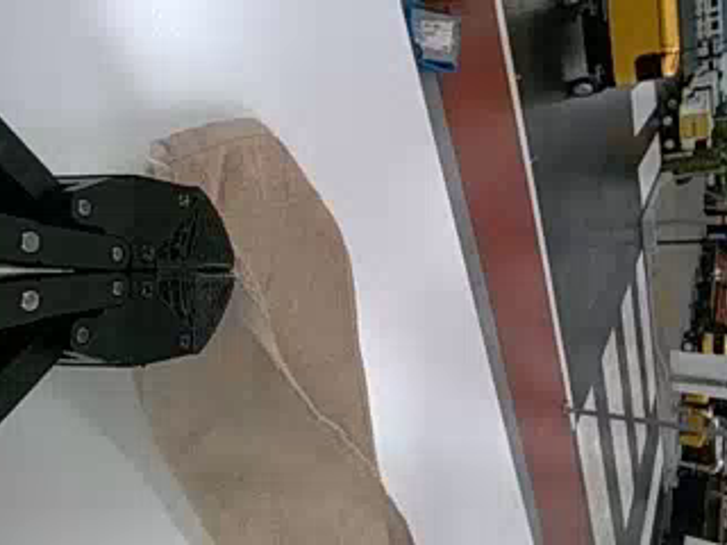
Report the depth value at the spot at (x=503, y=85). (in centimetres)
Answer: ~276.7 cm
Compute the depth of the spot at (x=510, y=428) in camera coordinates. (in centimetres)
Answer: ~277.7 cm
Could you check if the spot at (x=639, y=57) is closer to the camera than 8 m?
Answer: yes
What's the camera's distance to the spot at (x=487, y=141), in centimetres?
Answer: ~257.7 cm
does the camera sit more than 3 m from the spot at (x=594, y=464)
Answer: yes
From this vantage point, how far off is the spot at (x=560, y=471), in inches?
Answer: ~138.6 in
